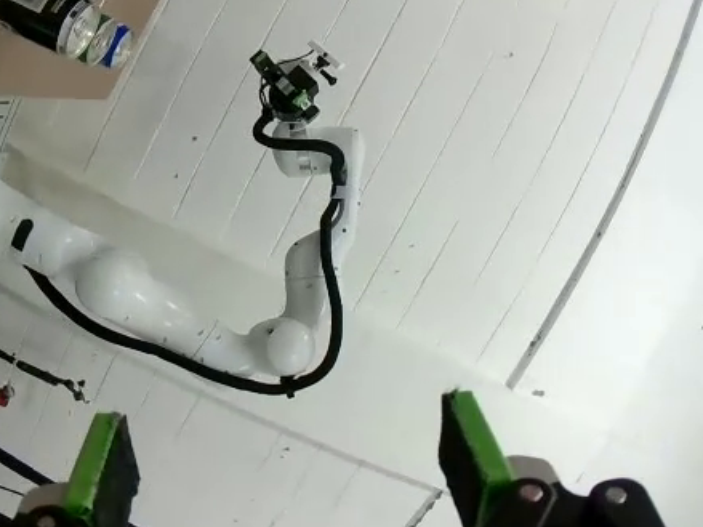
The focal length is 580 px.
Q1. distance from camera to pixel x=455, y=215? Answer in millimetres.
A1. ~2226 millimetres

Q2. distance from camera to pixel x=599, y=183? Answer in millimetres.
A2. ~2275 millimetres

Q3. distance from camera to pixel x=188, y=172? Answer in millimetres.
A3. ~2032 millimetres

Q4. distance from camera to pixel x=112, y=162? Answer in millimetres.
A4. ~1984 millimetres

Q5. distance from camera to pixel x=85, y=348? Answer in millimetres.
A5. ~2139 millimetres

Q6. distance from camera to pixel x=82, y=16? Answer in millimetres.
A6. ~418 millimetres

